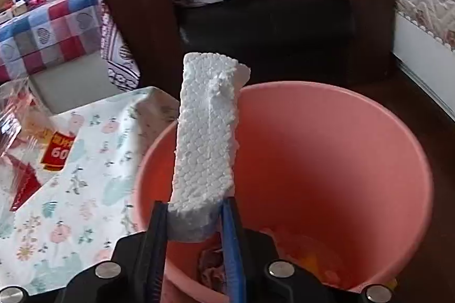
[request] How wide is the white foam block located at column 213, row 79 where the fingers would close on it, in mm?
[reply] Best guess: 25 millimetres.
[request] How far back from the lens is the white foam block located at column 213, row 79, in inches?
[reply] The white foam block located at column 213, row 79 sits about 6.1 inches away.
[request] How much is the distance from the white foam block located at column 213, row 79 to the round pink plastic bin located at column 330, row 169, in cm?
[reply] The distance is about 21.3 centimetres.
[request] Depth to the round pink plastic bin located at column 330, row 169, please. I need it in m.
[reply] 0.309 metres from the camera.
